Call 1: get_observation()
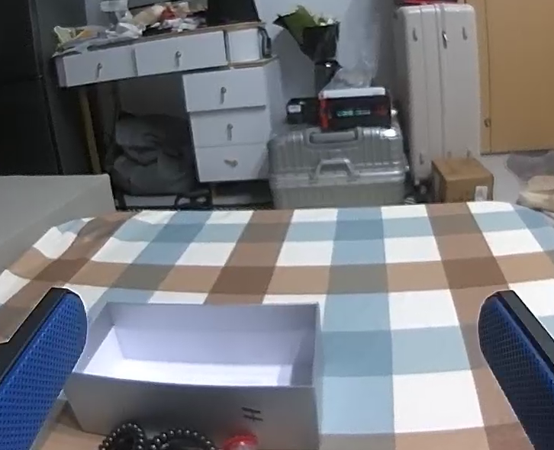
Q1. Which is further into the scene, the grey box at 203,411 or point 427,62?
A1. Point 427,62

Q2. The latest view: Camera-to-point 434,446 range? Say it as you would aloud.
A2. Twenty-eight centimetres

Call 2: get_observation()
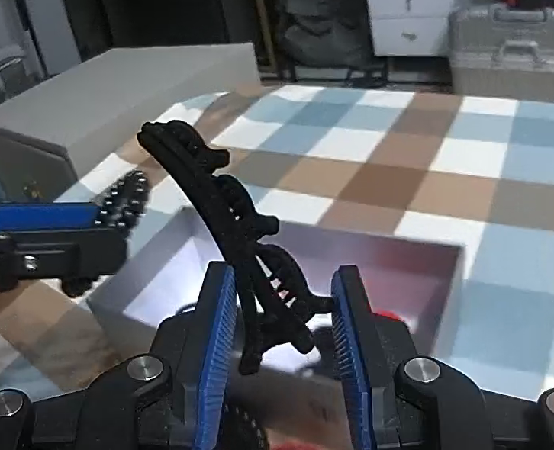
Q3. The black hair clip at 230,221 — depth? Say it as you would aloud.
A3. Fourteen centimetres

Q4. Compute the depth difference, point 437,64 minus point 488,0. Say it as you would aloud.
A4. Thirty-nine centimetres

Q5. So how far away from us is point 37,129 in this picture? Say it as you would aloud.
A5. Fifty-eight centimetres

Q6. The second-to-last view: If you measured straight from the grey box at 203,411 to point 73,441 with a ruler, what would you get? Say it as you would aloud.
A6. Twelve centimetres

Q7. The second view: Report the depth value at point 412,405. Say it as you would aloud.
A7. Eight centimetres

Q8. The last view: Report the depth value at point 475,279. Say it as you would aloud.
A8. Twenty-nine centimetres

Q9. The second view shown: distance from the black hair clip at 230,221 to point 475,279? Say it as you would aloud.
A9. Twenty-one centimetres

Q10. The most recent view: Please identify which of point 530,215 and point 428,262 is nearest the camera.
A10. Point 428,262

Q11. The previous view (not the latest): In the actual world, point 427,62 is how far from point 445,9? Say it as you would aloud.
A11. Twenty-one centimetres

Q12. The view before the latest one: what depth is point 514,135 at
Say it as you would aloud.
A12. Two hundred twelve centimetres

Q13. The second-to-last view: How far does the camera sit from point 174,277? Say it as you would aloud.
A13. Fifty-five centimetres

